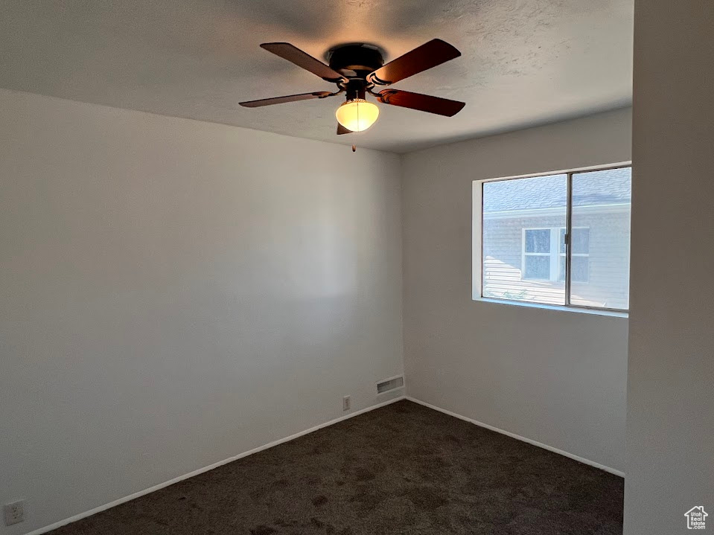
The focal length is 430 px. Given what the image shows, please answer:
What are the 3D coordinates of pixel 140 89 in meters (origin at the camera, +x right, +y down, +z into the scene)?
(-1.17, -0.96, 2.35)

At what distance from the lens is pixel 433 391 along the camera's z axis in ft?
13.9

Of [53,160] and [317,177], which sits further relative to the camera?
[317,177]

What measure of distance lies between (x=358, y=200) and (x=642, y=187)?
3.05 metres

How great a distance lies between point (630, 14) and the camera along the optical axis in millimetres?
1609

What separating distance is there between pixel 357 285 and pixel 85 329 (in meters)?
2.20

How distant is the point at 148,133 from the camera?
110 inches

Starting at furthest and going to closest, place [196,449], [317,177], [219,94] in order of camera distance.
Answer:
1. [317,177]
2. [196,449]
3. [219,94]

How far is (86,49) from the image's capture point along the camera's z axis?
1.85m

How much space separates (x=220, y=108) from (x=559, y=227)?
2.59 metres

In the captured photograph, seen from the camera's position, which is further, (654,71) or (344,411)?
(344,411)

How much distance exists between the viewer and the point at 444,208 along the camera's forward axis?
403 centimetres

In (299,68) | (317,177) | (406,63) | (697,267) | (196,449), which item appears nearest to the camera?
(697,267)

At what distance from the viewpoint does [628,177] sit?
9.78 ft

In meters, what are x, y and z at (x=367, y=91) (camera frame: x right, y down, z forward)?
(0.05, -0.80, 1.96)

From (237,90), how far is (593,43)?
1.75m

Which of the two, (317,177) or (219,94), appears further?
(317,177)

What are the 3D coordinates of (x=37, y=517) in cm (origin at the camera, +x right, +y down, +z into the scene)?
(-182, 143, 247)

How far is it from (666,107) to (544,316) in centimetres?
254

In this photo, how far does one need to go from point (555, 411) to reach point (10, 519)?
3.58 m

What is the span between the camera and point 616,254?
9.89 ft

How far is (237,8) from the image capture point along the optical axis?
1530mm

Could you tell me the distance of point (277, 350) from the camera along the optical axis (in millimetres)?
3520
